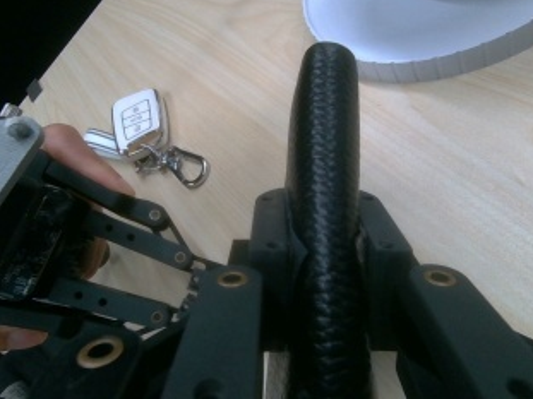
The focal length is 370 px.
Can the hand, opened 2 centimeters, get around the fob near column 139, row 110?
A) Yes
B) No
B) No
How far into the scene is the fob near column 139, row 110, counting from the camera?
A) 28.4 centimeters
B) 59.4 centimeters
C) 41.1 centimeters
A) 28.4 centimeters
